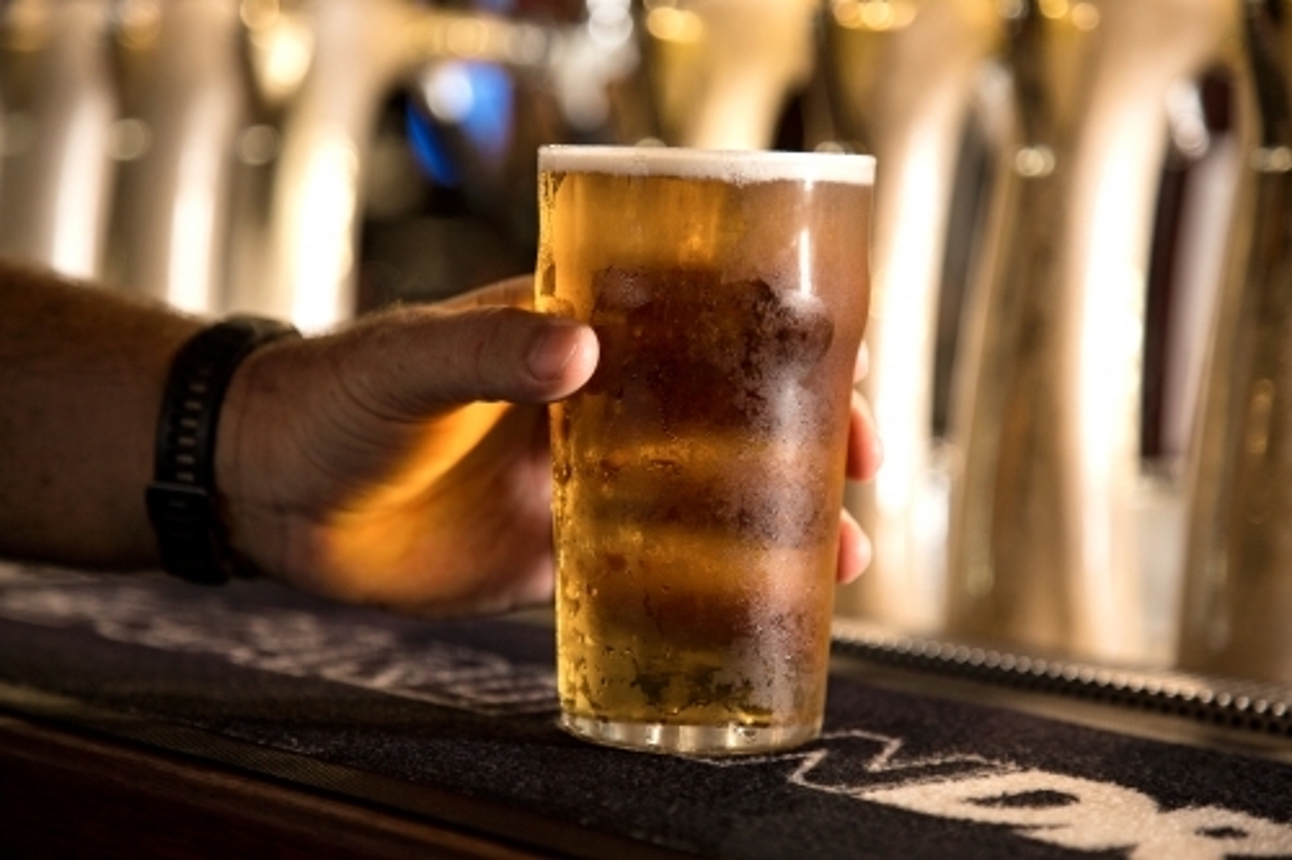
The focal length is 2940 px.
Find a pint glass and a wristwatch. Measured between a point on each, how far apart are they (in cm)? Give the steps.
Pint glass: at (701, 437), depth ≈ 66.2 cm
Wristwatch: at (195, 450), depth ≈ 79.7 cm
Offset across the image ≈ 13.5 cm
Depth offset = 79.7 - 66.2 = 13.5 cm
Straight-line distance = sqrt(offset across the image^2 + depth offset^2) = sqrt(13.5^2 + 13.5^2) = 19.1 cm
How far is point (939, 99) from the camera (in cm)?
92.3
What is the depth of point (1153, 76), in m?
0.855
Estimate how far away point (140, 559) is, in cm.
82.8
